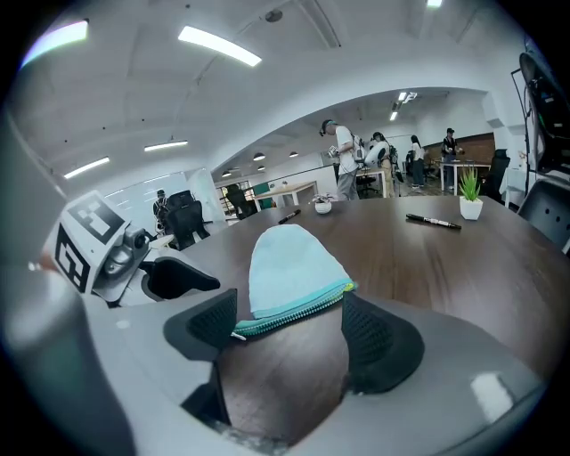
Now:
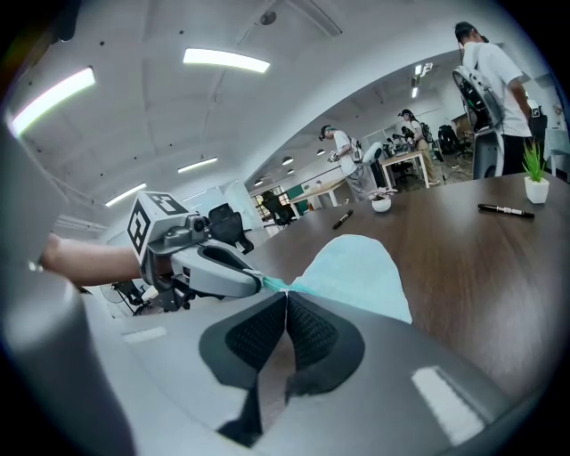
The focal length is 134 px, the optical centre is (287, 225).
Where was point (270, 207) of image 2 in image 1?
[233, 200]
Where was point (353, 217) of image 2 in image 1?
[298, 216]
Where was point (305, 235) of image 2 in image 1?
[255, 227]
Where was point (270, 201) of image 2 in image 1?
[234, 195]
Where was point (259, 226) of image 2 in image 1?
[221, 219]
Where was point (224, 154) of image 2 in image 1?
[196, 139]
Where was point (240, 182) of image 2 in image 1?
[207, 170]
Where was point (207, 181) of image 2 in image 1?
[173, 164]
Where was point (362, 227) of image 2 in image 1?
[301, 224]
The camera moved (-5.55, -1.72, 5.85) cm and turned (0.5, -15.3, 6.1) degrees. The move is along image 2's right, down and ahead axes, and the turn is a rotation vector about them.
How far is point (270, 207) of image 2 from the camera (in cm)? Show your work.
Same point in image 1: (233, 200)
Lens distortion: small
With the camera's turn undone = (233, 200) rotated by (-0.5, 15.3, -6.1) degrees = (269, 207)
Shift in x = 269 - 270 = -1 px, too small to triangulate
Estimated depth ≈ 310.1 cm
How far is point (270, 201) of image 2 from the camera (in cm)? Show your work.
Same point in image 1: (234, 195)
Lens distortion: small
With the camera's turn undone = (234, 195) rotated by (-0.5, 15.3, -6.1) degrees = (270, 202)
Shift in y = 202 - 201 = 1 px, too small to triangulate
Estimated depth ≈ 304.4 cm
